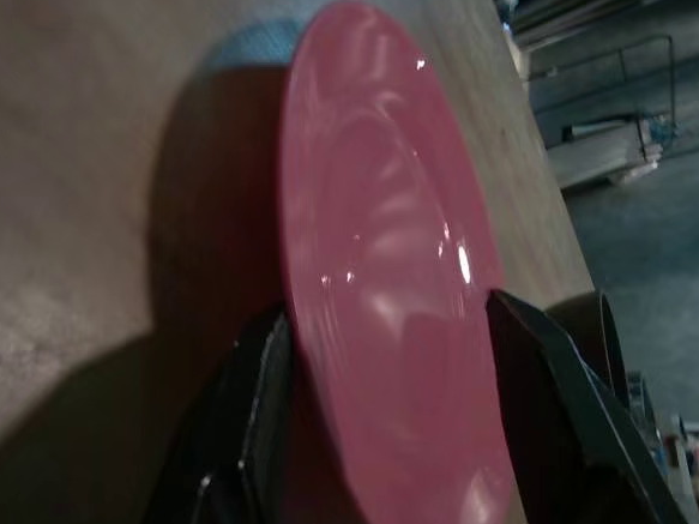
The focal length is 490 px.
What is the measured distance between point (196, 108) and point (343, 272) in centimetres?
6.5

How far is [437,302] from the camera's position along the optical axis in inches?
8.05

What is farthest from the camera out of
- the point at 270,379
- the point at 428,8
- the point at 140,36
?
the point at 428,8

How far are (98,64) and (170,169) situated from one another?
25mm

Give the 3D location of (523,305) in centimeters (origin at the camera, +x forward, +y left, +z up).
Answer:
(9.8, -3.5, -0.9)

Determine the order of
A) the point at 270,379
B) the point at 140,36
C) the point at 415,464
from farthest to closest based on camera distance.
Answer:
the point at 415,464 > the point at 140,36 > the point at 270,379

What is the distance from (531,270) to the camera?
0.44 metres

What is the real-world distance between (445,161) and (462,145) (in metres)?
0.01

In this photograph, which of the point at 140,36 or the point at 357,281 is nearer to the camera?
the point at 140,36

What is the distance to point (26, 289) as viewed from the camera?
8.2 centimetres

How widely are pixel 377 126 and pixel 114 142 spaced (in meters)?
0.11

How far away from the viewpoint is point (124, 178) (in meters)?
0.10

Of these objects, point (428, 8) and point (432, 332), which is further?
point (428, 8)

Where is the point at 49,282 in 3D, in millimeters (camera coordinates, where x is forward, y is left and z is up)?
(85, 52, -4)

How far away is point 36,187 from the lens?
8.6 centimetres

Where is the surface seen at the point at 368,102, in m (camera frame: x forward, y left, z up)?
(0.185, -0.007, 0.061)

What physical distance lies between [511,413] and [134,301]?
0.08 metres

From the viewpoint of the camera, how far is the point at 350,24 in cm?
16.3

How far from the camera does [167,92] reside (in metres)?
0.11

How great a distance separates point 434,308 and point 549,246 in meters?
0.41

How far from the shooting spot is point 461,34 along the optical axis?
384 millimetres

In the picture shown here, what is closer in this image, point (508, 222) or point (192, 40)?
point (192, 40)

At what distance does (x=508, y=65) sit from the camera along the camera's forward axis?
0.54m
